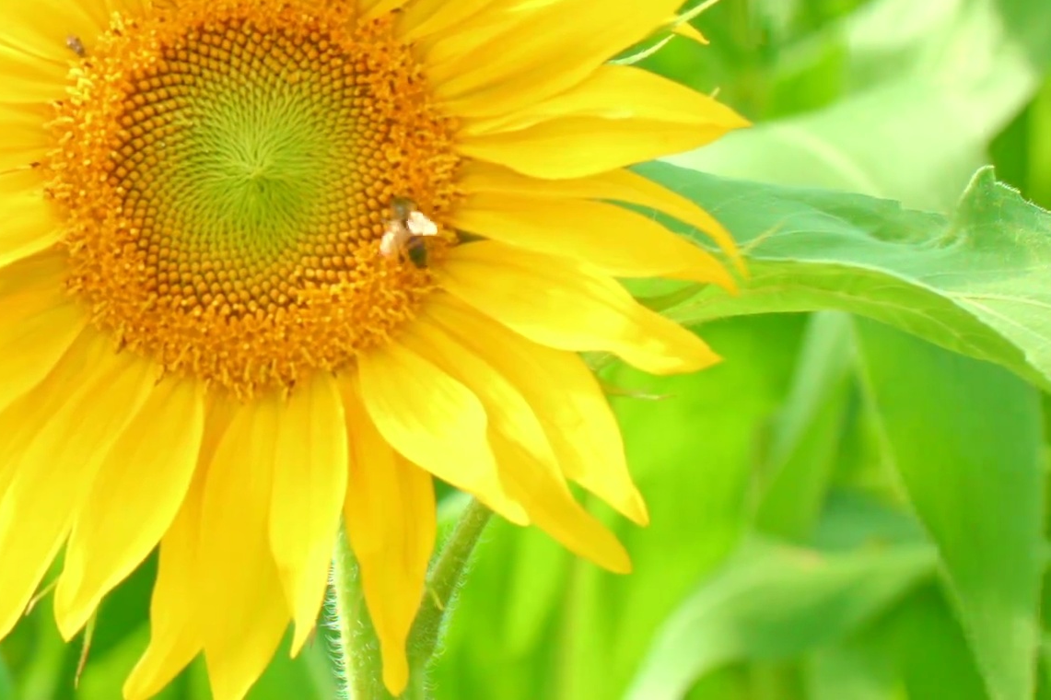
the point at x=318, y=360 camera distance - 45.3cm
depth reading for the sunflower center disc @ x=248, y=181 - 46.5cm
the point at x=285, y=185 distance to camera - 46.8cm
true distance the yellow petal @ x=387, y=536 to the sunflower center disc @ x=248, y=181 - 7.2cm
estimated 3D distance, the point at x=318, y=360 to the point at x=164, y=77 - 5.6cm
the yellow petal @ x=387, y=536 camera distance - 42.5cm
